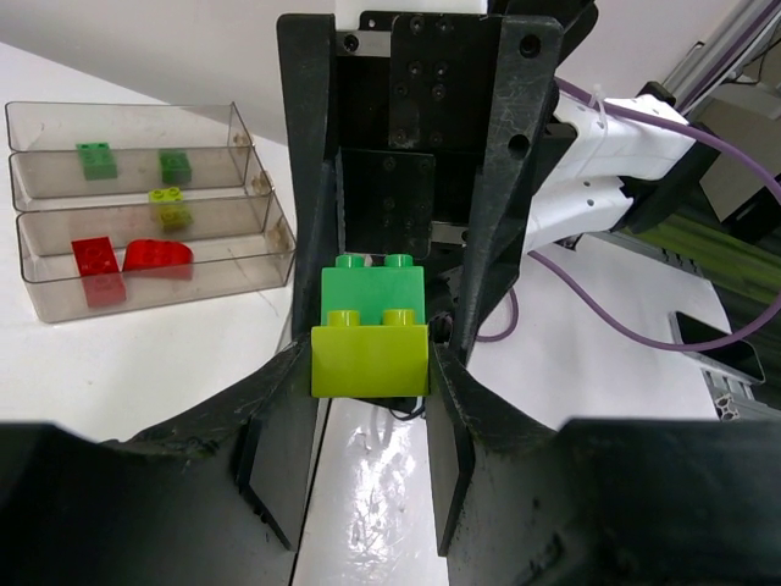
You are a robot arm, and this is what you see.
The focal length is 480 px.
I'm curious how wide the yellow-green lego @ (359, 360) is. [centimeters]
I'd put it at 1.9 centimeters.
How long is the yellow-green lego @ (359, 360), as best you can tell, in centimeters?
Probably 3.1 centimeters.
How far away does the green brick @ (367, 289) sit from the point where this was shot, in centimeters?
About 14.5 centimeters from the camera.
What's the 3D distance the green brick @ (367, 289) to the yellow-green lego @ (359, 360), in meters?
Just about 0.025 meters.
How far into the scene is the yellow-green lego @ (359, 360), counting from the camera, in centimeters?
I'd say 12.9 centimeters.
